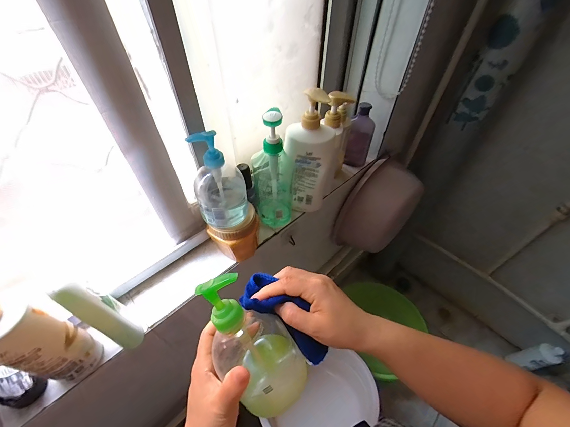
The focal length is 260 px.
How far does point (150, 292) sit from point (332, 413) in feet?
2.156

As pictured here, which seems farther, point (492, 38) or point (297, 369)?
point (492, 38)

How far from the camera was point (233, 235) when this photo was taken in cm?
46.0

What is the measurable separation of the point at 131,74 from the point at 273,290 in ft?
1.026

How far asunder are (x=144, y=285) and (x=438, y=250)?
124.7cm

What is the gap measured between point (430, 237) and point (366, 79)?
2.979 feet

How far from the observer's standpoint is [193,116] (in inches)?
14.96

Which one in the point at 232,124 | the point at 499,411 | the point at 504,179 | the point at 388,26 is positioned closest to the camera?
the point at 499,411

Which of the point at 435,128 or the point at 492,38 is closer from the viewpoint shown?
the point at 492,38

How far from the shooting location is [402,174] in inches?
30.46

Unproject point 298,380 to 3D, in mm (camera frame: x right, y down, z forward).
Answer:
(15, 192, 293)

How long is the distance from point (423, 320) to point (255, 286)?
1083 mm

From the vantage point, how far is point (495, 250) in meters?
1.144

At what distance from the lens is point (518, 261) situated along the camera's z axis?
1107 mm

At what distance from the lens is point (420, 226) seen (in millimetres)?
1249

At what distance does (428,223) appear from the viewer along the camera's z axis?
1.306m

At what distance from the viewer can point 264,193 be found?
512 millimetres

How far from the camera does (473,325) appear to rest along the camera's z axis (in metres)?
1.333

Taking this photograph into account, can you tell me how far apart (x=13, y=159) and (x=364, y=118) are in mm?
700

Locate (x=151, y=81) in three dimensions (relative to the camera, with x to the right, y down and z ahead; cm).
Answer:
(-17.8, -17.7, 34.2)

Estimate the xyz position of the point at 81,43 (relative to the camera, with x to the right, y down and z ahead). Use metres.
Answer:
(-0.210, -0.174, 0.263)

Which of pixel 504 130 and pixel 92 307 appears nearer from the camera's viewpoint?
pixel 92 307

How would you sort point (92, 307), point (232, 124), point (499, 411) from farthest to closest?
point (232, 124) → point (92, 307) → point (499, 411)
